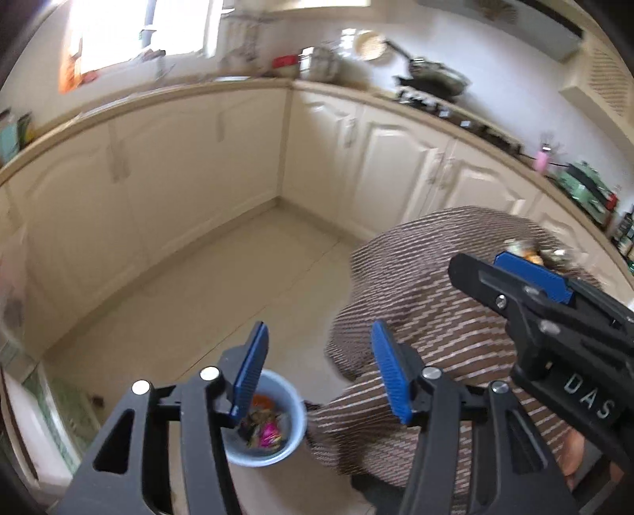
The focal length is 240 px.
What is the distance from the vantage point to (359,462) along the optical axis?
286 millimetres

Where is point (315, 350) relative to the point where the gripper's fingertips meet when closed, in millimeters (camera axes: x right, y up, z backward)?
(-13, -291, -761)

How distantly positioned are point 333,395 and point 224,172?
1042mm

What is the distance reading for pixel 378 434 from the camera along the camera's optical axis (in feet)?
0.81

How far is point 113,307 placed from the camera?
2.626 feet

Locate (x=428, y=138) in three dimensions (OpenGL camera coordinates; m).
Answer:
(0.428, 0.495, -0.799)

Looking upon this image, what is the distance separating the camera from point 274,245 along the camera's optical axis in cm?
126.6

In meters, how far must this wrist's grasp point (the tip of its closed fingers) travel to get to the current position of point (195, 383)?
0.08

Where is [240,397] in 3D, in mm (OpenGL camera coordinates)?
(-27, -45, -71)

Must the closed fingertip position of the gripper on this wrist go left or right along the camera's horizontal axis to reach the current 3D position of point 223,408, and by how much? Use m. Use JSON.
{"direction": "left", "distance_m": 0.030}

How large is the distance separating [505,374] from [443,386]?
0.488ft

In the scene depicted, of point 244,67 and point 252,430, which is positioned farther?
point 244,67

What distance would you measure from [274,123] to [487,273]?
126.7 cm

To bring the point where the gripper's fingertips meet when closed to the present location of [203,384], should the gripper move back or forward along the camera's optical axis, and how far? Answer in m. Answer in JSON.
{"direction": "back", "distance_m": 0.063}

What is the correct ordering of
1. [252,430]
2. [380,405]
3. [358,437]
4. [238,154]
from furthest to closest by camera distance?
[238,154]
[252,430]
[358,437]
[380,405]

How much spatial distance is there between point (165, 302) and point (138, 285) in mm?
174

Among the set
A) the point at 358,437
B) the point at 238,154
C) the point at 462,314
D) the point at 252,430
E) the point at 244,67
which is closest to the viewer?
the point at 462,314

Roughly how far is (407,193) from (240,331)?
90.3cm

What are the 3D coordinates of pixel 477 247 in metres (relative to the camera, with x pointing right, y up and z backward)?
(0.204, 0.022, -0.267)

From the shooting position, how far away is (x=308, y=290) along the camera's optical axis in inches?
43.13

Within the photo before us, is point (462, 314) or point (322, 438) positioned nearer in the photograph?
point (462, 314)

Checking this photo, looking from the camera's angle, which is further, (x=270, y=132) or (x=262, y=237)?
(x=262, y=237)

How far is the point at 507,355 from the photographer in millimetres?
158

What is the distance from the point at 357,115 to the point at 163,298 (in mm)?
1174

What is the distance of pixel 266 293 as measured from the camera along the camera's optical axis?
3.436ft

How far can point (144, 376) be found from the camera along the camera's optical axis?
663 millimetres

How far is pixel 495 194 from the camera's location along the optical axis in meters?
0.74
